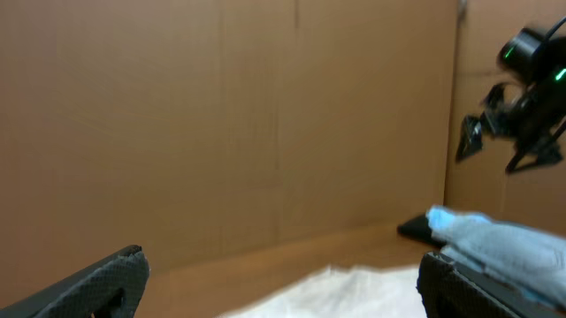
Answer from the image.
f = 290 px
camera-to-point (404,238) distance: 0.753 m
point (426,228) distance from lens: 0.739 m
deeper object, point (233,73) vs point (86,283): Point (233,73)
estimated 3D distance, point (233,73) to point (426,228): 0.614 m
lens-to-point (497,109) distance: 0.481 m
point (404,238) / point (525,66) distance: 0.483 m
